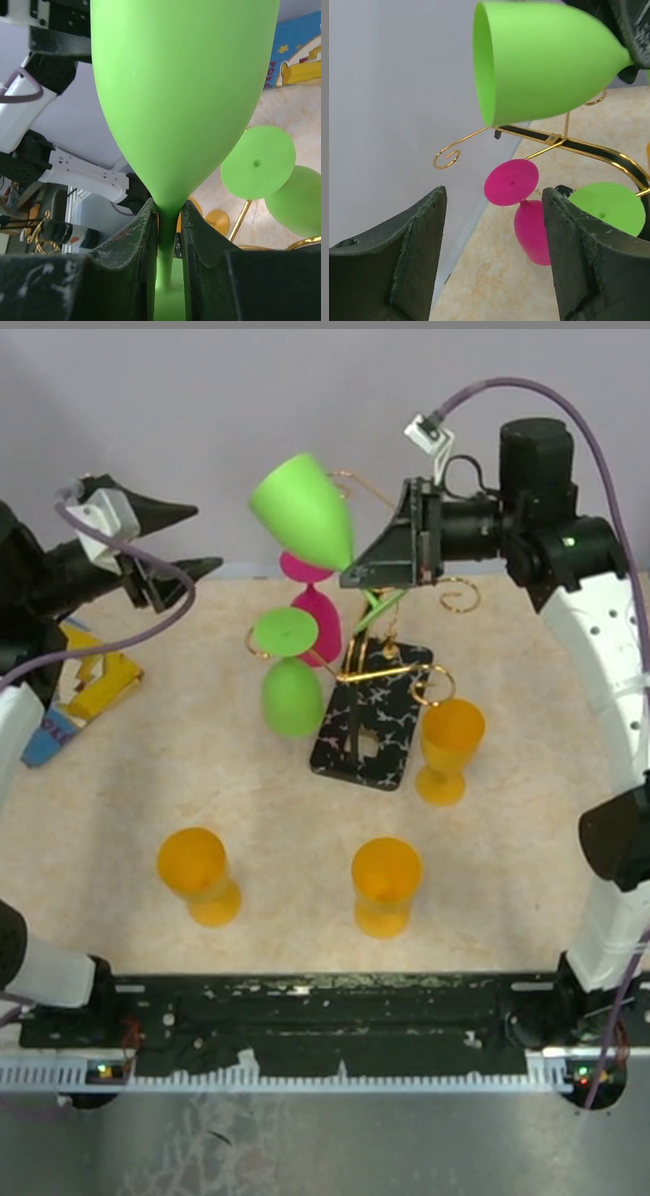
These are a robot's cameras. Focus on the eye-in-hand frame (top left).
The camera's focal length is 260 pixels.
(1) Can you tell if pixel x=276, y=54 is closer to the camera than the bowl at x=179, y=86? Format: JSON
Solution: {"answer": false}
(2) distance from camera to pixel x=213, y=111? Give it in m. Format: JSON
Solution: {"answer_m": 0.094}
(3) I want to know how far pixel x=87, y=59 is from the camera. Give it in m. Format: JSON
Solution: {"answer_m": 0.260}
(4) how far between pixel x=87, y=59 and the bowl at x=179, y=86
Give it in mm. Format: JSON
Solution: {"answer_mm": 202}
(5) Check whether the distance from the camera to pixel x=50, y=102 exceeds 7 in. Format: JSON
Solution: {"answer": true}
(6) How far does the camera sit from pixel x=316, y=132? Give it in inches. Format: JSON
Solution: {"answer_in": 20.1}
